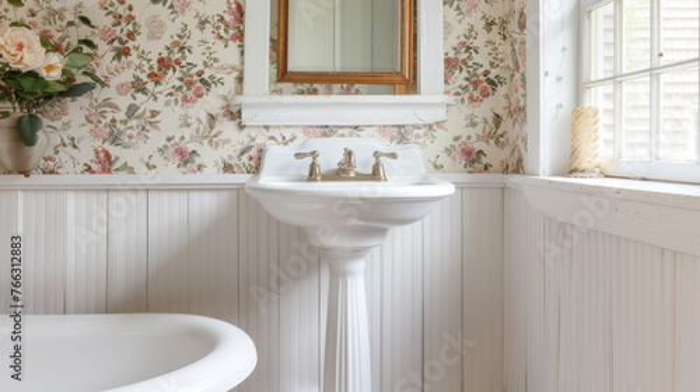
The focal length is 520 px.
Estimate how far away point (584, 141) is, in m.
1.472
